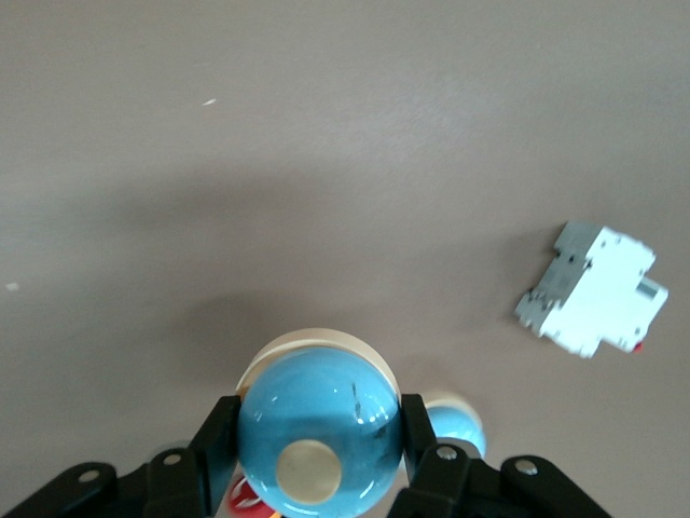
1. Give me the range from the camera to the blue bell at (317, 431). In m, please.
0.126
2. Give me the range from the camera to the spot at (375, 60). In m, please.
0.249
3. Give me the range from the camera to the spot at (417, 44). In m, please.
0.249
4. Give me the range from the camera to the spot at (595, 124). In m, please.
0.269
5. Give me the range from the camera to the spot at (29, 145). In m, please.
0.239
